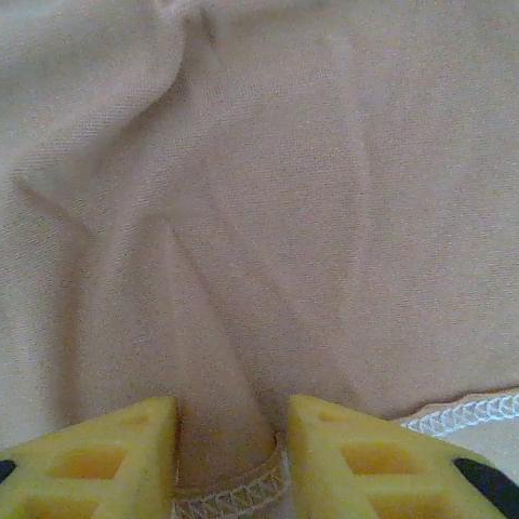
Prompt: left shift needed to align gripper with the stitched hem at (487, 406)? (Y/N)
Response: N

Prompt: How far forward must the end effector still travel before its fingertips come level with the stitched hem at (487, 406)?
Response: The axial distance from the jaws to the stitched hem at (487, 406) is 0.6 cm.

